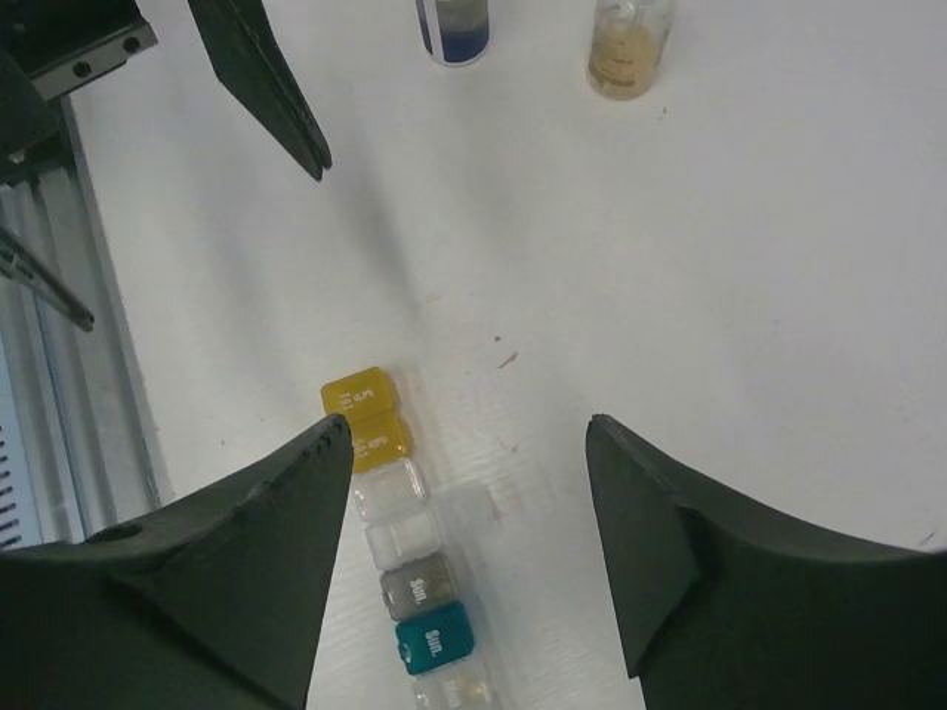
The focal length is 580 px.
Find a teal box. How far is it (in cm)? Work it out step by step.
Position in the image: (435, 639)
Edge pixels: (399, 653), (470, 626)
Size in the image = sqrt((470 - 399)^2 + (653 - 626)^2) = 76 px
True size ≈ 4.1 cm
Distance from the camera = focal length * true size / size in the image = 580 * 4.1 / 76 = 31.3 cm
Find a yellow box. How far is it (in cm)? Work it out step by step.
Position in the image: (363, 395)
Edge pixels: (324, 407), (393, 385)
Size in the image = sqrt((393 - 324)^2 + (407 - 385)^2) = 72 px
True size ≈ 4.4 cm
Distance from the camera = focal length * true size / size in the image = 580 * 4.4 / 72 = 35.4 cm
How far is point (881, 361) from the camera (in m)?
0.357
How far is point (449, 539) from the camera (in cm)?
34.8
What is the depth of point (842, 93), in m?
0.406
